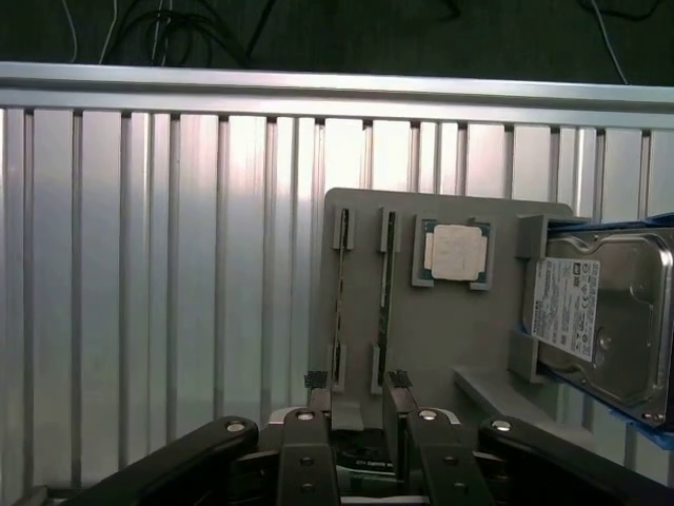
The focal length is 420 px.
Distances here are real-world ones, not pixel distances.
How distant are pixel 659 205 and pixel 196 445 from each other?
1.364 feet

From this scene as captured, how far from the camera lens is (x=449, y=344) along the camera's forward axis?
1.126 feet

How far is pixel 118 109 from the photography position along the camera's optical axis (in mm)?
340

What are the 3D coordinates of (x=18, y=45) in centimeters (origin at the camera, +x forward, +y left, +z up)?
(116.7, 90.2, 60.3)

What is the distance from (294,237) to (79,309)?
0.19 metres

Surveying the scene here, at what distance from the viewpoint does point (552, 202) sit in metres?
0.34

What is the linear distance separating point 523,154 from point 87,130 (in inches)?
14.38

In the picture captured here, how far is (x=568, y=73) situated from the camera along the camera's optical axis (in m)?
1.19

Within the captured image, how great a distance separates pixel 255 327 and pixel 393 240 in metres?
0.14

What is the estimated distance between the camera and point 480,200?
0.34 m

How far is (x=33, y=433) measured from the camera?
0.34 m

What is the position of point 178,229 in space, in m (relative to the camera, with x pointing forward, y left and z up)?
(0.344, 0.131, 0.024)

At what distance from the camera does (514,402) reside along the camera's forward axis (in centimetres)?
27.1

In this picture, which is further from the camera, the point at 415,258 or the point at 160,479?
the point at 415,258

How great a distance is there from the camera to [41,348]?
1.120 ft

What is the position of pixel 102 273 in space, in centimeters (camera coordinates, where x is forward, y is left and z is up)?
(34.2, 19.3, -1.3)

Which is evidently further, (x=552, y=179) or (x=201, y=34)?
(x=201, y=34)

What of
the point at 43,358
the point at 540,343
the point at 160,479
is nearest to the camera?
the point at 160,479

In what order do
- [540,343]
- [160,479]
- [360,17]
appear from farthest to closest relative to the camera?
1. [360,17]
2. [540,343]
3. [160,479]

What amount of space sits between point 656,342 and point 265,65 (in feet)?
3.83

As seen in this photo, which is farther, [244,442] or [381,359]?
[381,359]

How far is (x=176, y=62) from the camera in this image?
3.810 feet

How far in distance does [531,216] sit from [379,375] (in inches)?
6.76
